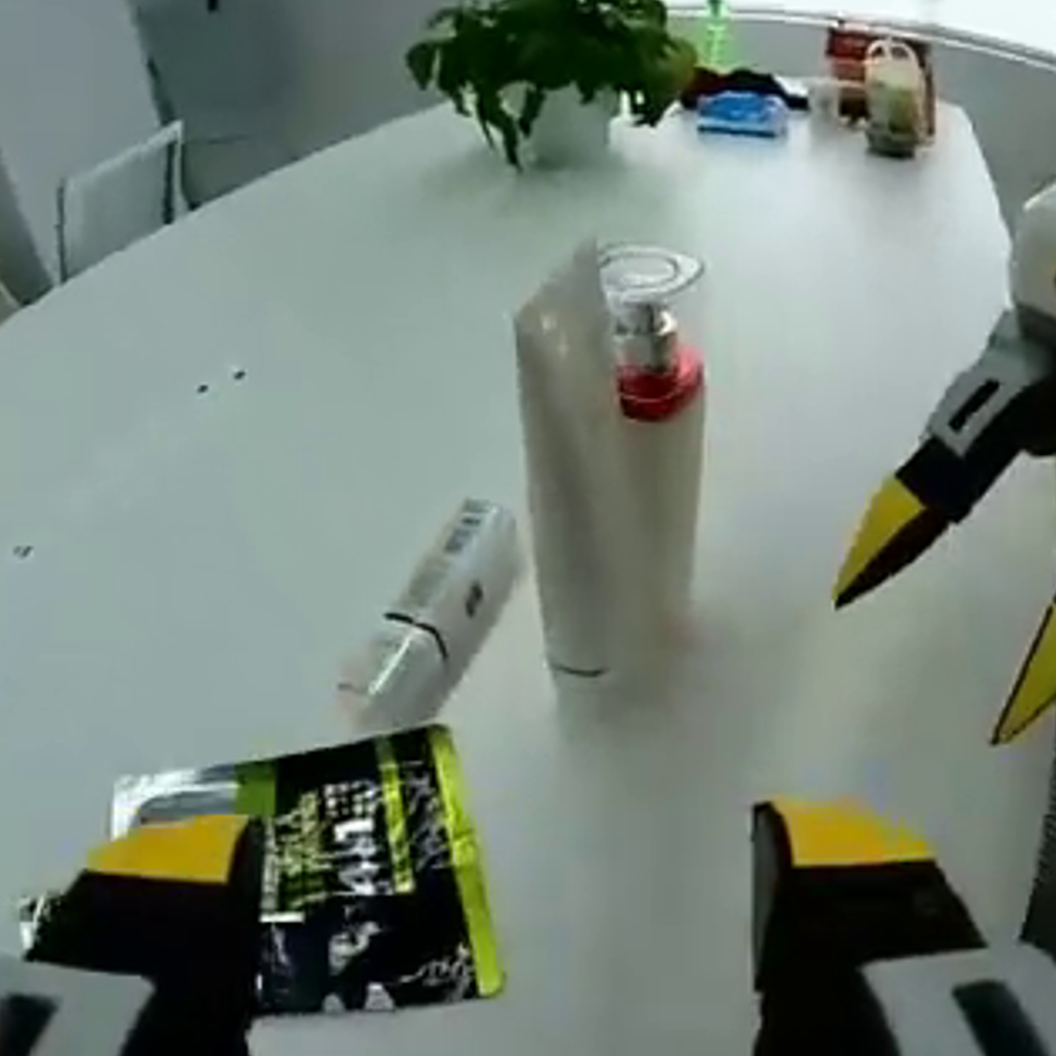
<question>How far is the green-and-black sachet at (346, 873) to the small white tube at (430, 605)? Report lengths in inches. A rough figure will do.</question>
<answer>About 5 in</answer>
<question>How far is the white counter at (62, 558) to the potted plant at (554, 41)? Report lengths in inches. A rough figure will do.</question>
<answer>About 30 in</answer>
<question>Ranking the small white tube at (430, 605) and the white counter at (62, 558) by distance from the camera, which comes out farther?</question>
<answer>The white counter</answer>
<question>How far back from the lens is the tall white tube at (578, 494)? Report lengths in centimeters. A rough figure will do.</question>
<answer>About 21 cm</answer>
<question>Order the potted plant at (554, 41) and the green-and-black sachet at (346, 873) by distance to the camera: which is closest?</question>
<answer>The green-and-black sachet</answer>
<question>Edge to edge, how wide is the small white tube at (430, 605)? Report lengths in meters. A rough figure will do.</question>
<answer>About 0.05 m</answer>
